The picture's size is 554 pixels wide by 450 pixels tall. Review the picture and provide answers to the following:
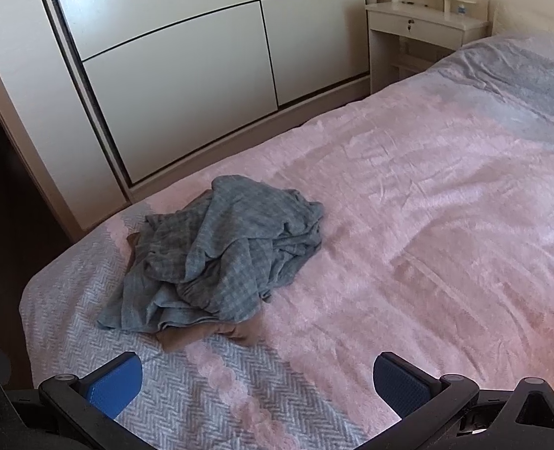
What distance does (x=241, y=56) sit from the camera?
5.489ft

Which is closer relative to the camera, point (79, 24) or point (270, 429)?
point (270, 429)

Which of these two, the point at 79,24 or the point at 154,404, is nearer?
the point at 154,404

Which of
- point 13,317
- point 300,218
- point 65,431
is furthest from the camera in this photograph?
point 13,317

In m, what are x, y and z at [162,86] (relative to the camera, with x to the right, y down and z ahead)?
(-0.496, -0.622, 1.485)

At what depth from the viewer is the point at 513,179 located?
2.251 feet

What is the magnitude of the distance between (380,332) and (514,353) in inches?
8.35

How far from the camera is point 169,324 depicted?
473mm

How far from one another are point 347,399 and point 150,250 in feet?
1.201

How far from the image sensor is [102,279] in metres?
0.577

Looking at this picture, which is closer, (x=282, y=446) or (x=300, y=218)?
(x=282, y=446)

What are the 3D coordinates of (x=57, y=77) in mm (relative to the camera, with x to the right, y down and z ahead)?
(-826, -595, 1146)

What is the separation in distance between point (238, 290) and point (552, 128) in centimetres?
102.7

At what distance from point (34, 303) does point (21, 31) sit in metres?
1.064

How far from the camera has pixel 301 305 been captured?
52.2 centimetres

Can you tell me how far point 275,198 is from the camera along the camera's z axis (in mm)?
633

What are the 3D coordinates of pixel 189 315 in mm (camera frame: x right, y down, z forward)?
(-120, 122, 481)

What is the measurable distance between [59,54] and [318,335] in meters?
1.350

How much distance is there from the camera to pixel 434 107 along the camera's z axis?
93.8 cm

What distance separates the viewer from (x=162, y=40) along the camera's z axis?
137.3 cm

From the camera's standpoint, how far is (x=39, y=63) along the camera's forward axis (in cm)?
106.9

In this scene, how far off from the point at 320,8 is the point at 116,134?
1320 mm

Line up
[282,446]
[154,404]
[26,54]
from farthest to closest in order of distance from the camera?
[26,54]
[154,404]
[282,446]
